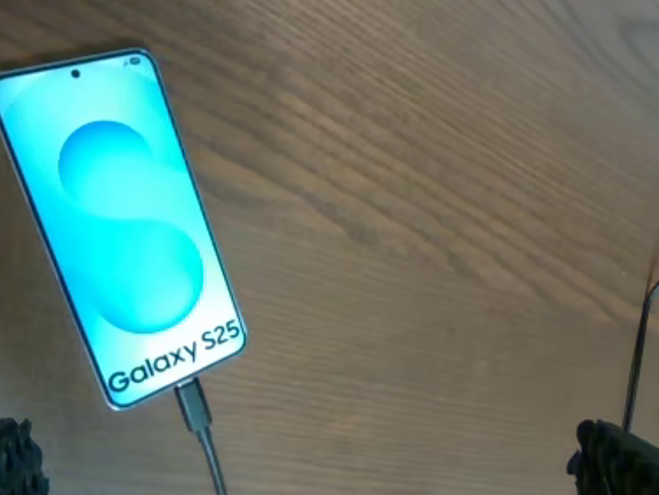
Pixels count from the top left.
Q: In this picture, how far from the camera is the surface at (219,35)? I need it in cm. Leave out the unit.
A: 28.0
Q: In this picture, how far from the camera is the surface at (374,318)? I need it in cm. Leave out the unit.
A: 33.2
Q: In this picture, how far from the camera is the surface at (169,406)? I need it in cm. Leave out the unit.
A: 26.3
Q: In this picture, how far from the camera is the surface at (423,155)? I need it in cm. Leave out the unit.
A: 35.7
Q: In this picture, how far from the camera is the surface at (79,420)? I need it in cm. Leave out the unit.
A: 24.0
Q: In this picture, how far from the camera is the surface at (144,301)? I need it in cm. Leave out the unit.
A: 24.8
